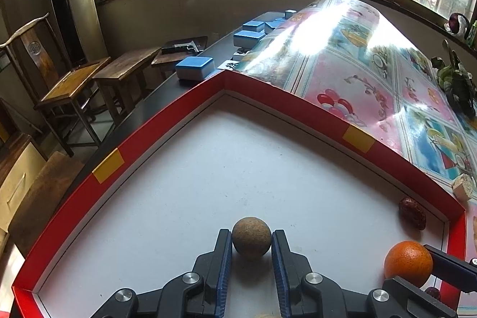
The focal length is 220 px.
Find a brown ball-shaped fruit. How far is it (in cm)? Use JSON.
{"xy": [250, 234], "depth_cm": 11.2}
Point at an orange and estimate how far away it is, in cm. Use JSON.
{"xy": [408, 260], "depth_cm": 10.4}
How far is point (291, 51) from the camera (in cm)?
23.9
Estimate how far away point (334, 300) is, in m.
0.066
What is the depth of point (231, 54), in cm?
27.5
